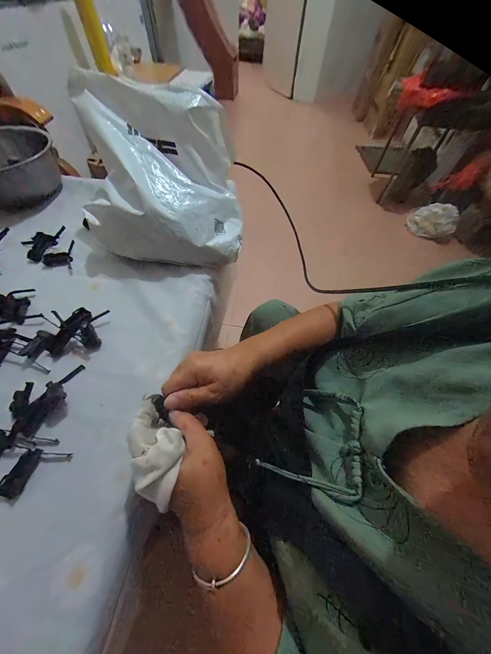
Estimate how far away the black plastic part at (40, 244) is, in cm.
45.5
